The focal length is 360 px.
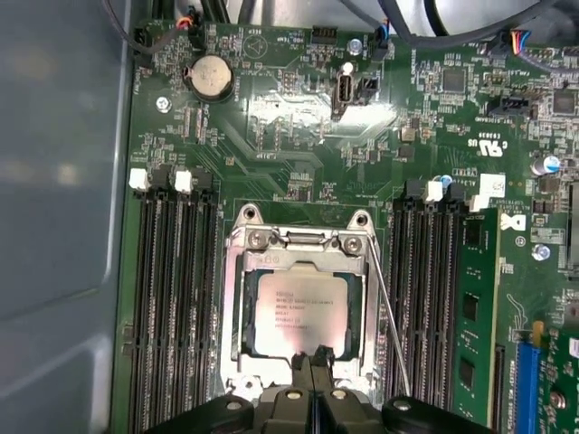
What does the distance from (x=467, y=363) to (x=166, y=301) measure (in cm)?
14.6

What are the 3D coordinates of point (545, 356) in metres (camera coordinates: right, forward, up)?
(0.121, 0.166, -0.063)

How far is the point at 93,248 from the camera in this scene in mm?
158

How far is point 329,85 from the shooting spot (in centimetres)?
18.3

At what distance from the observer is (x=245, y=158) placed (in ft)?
0.593

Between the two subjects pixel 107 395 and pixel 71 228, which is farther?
pixel 107 395

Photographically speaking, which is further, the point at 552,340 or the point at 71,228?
the point at 552,340

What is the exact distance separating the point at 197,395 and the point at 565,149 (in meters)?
0.226

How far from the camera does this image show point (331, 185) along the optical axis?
0.595 feet

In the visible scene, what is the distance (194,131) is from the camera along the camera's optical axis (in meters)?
0.181

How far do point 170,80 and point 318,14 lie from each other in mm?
89

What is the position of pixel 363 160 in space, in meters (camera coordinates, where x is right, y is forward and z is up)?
(0.038, 0.182, 0.031)

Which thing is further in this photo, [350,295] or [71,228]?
[350,295]

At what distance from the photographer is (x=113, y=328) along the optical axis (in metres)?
0.178

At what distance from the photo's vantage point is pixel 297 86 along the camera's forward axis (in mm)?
182

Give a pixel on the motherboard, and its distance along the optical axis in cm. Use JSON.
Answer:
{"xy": [298, 154], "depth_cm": 18.1}

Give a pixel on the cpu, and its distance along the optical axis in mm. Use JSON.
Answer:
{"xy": [302, 312], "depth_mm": 171}

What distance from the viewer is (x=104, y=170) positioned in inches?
6.43

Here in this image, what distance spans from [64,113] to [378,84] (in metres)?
0.138
